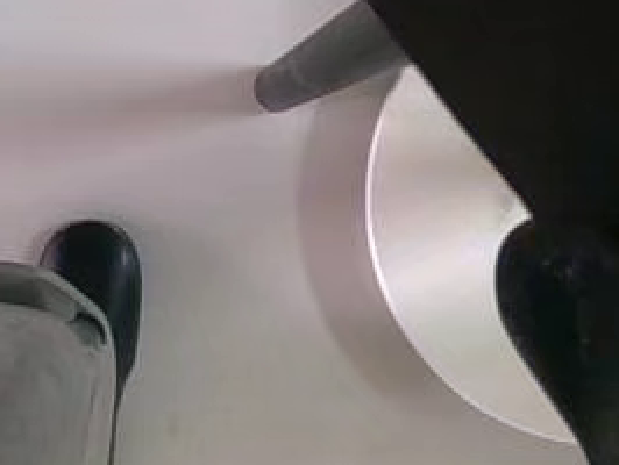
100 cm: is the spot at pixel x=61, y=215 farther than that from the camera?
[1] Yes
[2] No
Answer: 2
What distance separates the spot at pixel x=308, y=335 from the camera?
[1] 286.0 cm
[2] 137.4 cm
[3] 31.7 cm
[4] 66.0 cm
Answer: 4
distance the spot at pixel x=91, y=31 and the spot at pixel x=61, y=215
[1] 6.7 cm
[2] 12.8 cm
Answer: 2
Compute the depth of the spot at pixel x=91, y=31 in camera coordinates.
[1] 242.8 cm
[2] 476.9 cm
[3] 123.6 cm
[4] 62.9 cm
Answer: 4
